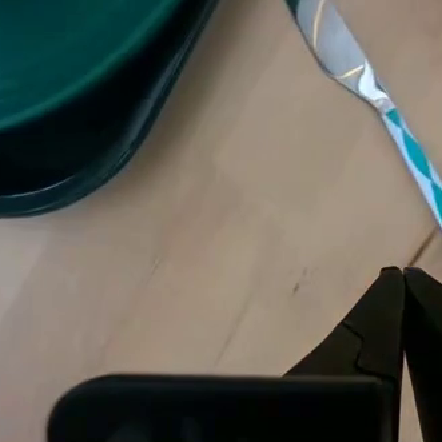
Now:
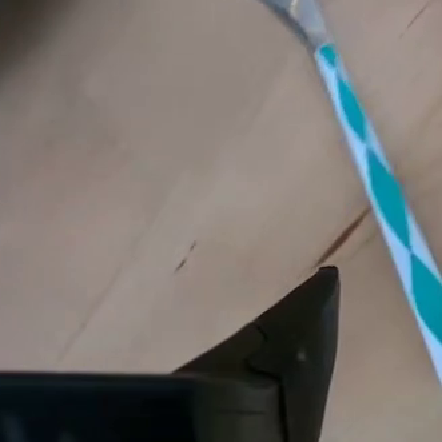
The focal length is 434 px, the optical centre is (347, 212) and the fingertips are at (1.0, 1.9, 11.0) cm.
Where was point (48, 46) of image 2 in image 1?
[190, 137]
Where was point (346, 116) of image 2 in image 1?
[412, 160]
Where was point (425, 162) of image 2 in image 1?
out of view
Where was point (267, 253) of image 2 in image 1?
[362, 270]
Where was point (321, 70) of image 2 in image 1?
[389, 128]
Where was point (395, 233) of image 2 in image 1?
out of view
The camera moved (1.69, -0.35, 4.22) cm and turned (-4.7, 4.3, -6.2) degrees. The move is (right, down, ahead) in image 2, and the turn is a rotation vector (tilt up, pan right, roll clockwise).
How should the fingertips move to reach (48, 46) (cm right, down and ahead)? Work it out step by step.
Match in image 1: (190, 137)
Lens distortion: small
With the camera's turn undone = (190, 137) rotated by (4.7, -4.3, 6.2) degrees = (160, 78)
Disparity in x = 160 - 48 = 112 px
Pixels from centre = 160 - 347 = -187 px
Depth = (focal length * move right - pixels from centre * move ahead) / disparity = (434 * 1.69 - (-187) * 4.22) / 112 = (733.46 - (-789.14)) / 112 = 1522.6 / 112 = 13.6 cm
Right of the camera ~ -9.5 cm
Down from the camera ~ -5.3 cm
Offset = (right, down, depth) - fingertips = (-9.5, -5.3, 13.6) - (1.0, 1.9, 11.0) = (-10.5, -7.2, 2.6) cm
If I closed now, would that point be between the fingertips? no
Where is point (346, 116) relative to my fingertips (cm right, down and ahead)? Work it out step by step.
Match in image 1: (412, 160)
Lens distortion: small
With the camera's turn undone = (412, 160) rotated by (4.7, -4.3, 6.2) degrees = (387, 130)
Disparity in x = 387 - 346 = 41 px
Pixels from centre = 387 - 347 = 40 px
Depth = (focal length * move right - pixels from centre * move ahead) / disparity = (434 * 1.69 - 40 * 4.22) / 41 = (733.46 - 168.8) / 41 = 564.66 / 41 = 13.8 cm
Right of the camera = (x - centre x) * depth / focal length = (346 - 347) * 13.8 / 434 = 0.0 cm
Down from the camera = (y - centre y) * depth / focal length = (116 - 212) * 13.8 / 434 = -3.1 cm
Offset = (right, down, depth) - fingertips = (0.0, -3.1, 13.8) - (1.0, 1.9, 11.0) = (-1.0, -5.0, 2.8) cm
If I closed now, would that point be between the fingertips? no
